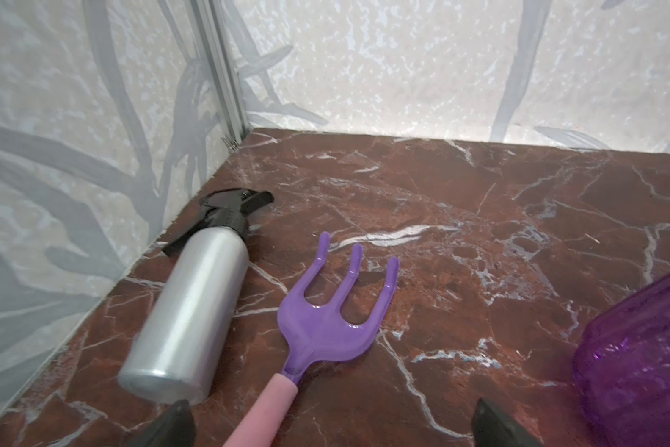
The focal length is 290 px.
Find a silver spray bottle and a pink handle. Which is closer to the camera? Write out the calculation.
Silver spray bottle: at (191, 308), depth ≈ 17.6 cm
Pink handle: at (253, 435), depth ≈ 14.8 cm
Compare the depths: 14.8 < 17.6
Closer: pink handle
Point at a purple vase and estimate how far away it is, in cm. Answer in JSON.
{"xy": [666, 374], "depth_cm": 11.7}
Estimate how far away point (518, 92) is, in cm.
35.8
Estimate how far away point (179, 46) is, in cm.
35.2
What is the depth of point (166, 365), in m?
0.154
